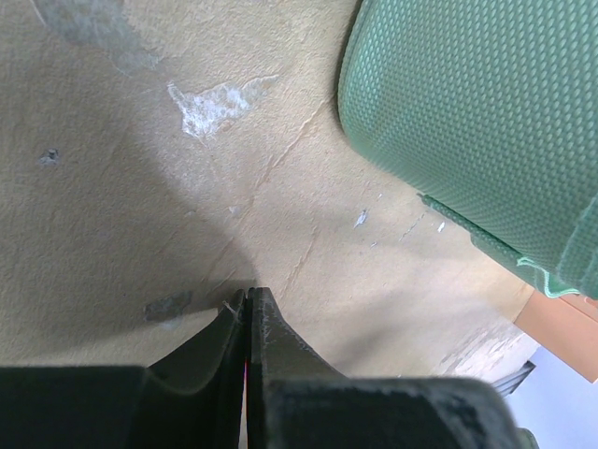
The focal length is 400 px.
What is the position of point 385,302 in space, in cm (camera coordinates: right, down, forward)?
(4.9, 4.5, 23.3)

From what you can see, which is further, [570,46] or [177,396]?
[570,46]

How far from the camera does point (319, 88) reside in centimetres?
12.0

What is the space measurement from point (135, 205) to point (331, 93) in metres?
0.07

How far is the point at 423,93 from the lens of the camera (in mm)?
98

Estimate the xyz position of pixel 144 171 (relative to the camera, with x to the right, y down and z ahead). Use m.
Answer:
(-0.040, -0.013, 0.100)

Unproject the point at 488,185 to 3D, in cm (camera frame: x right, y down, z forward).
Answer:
(4.2, -0.9, 9.2)

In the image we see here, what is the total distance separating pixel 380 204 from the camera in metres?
0.17

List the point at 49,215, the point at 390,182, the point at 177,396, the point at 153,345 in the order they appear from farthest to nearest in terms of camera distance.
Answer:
1. the point at 390,182
2. the point at 153,345
3. the point at 49,215
4. the point at 177,396

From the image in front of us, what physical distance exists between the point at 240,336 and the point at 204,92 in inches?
2.46

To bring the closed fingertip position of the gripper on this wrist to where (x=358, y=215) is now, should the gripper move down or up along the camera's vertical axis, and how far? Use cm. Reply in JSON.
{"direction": "up", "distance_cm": 3.0}

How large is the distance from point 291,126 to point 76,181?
62 mm

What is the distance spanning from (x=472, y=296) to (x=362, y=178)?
21.6cm

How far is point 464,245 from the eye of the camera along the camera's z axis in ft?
0.84

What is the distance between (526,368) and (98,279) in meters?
0.86

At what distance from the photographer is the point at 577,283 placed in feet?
0.29

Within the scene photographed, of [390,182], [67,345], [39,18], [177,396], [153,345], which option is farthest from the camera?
[390,182]

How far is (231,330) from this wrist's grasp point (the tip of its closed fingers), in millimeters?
47

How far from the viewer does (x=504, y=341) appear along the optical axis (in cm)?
50.9

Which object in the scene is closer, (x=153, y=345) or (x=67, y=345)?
(x=67, y=345)

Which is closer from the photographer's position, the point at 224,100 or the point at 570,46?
the point at 570,46

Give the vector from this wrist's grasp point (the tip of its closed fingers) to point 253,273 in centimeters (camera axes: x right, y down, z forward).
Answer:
(0.0, -0.8, 0.2)

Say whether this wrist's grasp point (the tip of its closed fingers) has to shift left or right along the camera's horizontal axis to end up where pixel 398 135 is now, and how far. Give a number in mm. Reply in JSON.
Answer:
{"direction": "right", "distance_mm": 43}

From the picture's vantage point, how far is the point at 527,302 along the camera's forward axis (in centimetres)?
45.8

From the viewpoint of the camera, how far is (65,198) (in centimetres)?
9.2

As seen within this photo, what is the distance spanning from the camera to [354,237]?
0.577ft
